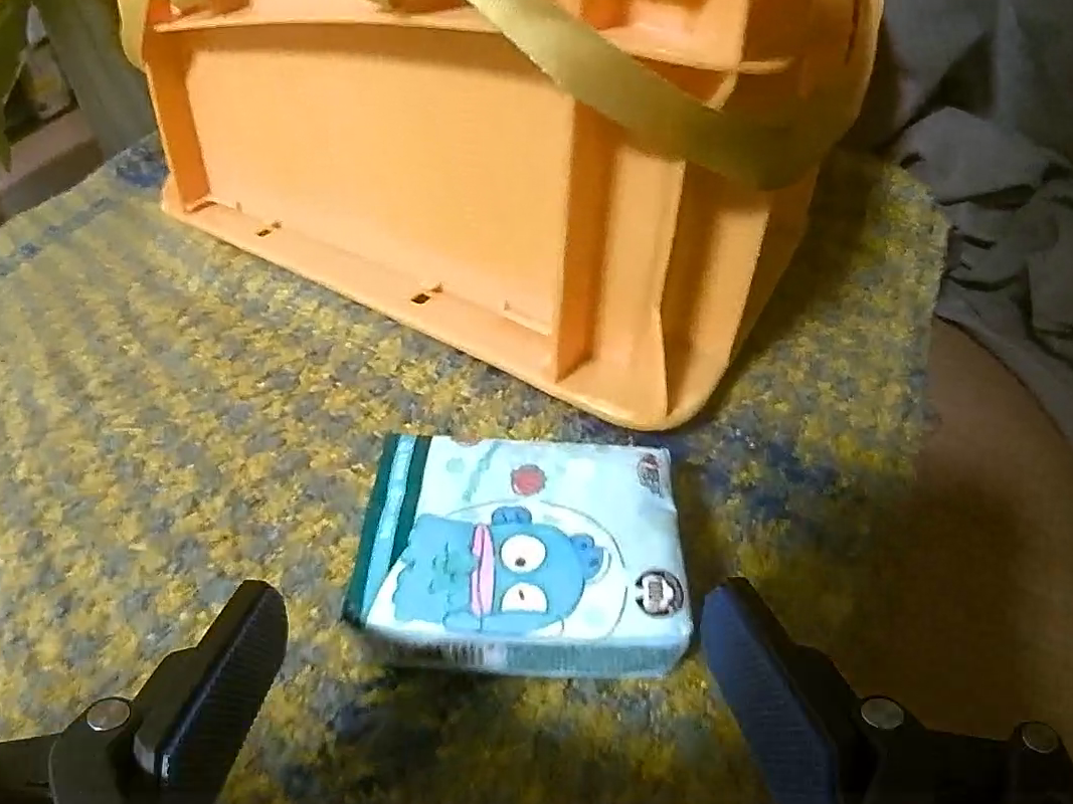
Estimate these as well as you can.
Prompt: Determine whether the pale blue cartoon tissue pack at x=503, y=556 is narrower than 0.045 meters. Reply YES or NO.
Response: NO

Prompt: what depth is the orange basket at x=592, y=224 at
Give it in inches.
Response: About 6.0 inches

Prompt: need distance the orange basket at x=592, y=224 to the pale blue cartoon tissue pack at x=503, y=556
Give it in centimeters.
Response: About 8.5 centimeters

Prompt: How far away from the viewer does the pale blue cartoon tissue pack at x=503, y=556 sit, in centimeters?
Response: About 12.6 centimeters

